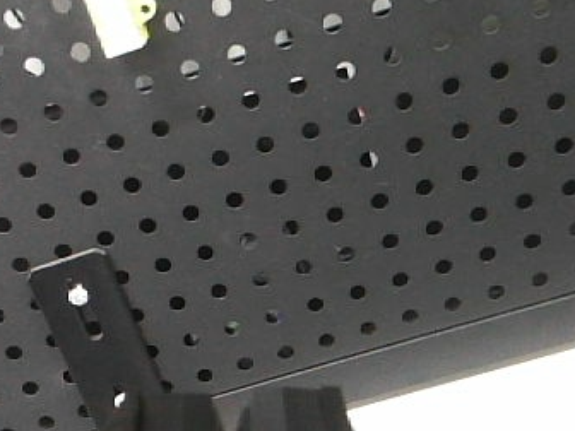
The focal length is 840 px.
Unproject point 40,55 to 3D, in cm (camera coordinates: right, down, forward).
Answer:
(-7.8, -5.0, 26.2)

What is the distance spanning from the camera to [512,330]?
0.31 m

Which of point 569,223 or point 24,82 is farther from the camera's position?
point 569,223

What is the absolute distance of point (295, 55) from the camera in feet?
0.88

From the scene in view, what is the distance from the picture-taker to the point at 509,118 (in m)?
0.28

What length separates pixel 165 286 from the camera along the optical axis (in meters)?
0.29

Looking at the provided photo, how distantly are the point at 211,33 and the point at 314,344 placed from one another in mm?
118

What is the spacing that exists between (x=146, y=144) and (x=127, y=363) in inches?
3.24

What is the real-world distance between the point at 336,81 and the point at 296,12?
0.03m

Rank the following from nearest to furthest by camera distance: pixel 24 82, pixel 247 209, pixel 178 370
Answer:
1. pixel 24 82
2. pixel 247 209
3. pixel 178 370

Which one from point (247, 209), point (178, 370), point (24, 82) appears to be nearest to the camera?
point (24, 82)

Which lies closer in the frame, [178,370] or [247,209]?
[247,209]

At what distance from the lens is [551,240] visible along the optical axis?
11.79 inches

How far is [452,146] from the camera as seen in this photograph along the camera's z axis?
0.28 m

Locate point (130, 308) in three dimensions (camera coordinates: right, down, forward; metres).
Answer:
(-0.056, 0.033, 0.296)

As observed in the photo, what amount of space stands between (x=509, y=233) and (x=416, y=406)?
0.242 ft

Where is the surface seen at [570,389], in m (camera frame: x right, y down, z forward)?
(0.102, 0.063, 0.312)

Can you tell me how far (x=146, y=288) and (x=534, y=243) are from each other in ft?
0.45

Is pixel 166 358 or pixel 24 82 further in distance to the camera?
pixel 166 358

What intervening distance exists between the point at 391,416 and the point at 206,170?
4.64 inches

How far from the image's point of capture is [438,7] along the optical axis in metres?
0.27

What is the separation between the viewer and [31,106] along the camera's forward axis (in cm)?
26.8

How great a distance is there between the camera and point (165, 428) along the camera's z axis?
0.10m
